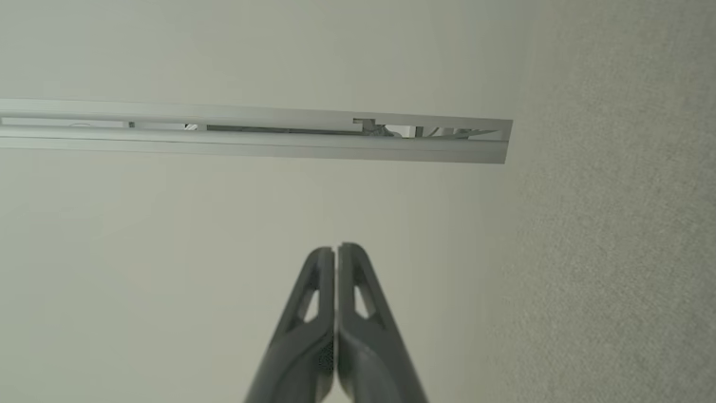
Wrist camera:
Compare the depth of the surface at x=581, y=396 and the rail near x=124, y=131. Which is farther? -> The rail near x=124, y=131
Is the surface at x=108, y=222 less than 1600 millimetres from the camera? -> Yes
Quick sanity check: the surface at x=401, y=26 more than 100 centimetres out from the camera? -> No
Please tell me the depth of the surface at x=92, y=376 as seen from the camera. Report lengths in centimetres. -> 83.1 centimetres
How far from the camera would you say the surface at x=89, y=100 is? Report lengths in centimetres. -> 68.9 centimetres
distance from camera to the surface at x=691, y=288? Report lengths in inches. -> 7.3 inches
